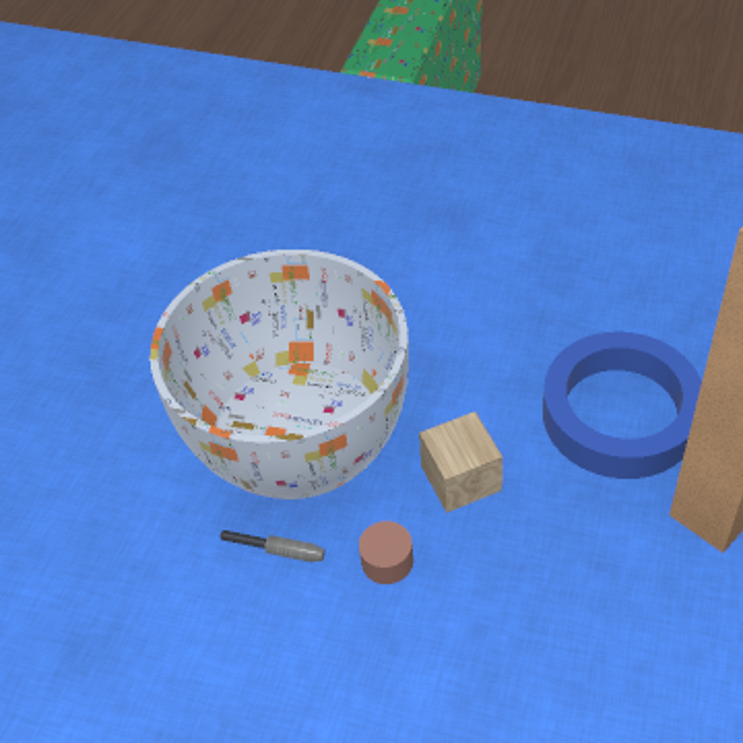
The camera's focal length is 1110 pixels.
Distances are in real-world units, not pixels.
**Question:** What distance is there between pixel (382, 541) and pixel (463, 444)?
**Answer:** 8 centimetres

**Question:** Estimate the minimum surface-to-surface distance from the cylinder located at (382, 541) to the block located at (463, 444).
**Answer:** 3 centimetres

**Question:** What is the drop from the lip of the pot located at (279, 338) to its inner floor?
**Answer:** 9 centimetres

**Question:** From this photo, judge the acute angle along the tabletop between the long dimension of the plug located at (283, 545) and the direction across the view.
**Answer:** 16 degrees

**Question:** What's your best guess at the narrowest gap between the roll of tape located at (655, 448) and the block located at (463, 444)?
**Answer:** 5 centimetres

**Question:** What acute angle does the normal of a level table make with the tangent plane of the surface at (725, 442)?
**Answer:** 0 degrees

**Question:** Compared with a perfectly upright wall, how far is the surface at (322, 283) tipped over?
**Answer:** 4 degrees

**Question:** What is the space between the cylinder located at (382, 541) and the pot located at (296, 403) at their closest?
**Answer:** 3 centimetres

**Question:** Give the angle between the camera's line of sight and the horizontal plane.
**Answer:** 50 degrees

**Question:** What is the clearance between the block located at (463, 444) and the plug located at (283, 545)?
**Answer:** 8 centimetres

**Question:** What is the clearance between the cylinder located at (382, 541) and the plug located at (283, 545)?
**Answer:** 2 centimetres

